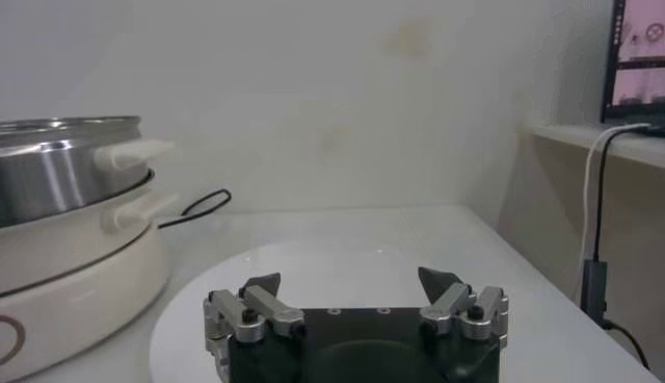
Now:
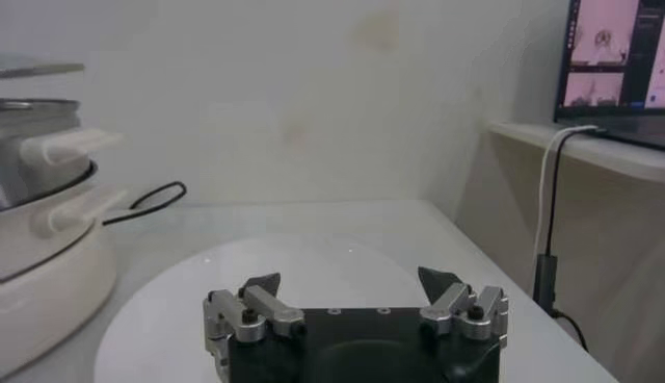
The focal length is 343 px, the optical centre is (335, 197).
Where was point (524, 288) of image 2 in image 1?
[574, 299]
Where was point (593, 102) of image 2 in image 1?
[647, 99]
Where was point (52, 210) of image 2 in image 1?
[117, 209]
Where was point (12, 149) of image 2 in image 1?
[88, 156]
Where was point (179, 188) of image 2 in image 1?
[224, 195]
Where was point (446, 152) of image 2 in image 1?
[484, 157]
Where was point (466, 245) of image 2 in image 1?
[505, 249]
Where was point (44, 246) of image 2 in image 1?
[110, 241]
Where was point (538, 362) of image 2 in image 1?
[581, 367]
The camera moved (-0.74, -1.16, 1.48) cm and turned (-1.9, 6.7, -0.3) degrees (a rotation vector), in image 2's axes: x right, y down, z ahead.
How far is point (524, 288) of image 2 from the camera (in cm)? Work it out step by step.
In image 1: (574, 299)
Lens distortion: small
With the camera's turn undone = (574, 299) rotated by (1.9, -6.7, 0.3) degrees = (516, 281)
Shift in x = 516 - 524 = -8 px, too small to triangulate
Depth: about 79.7 cm
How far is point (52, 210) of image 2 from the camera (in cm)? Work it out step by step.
In image 1: (117, 209)
Lens distortion: small
With the camera's turn undone = (117, 209) rotated by (1.9, -6.7, 0.3) degrees = (56, 197)
Shift in y = 197 - 210 = -13 px
Pixels from centre = 197 - 197 = 0 px
Depth = (focal length * move down - pixels from centre * move ahead) / shift = (343 * (-1.16) - 0 * 1.48) / (-13) = (-397.88 - 0) / (-13) = -397.88 / (-13) = 30.6 cm
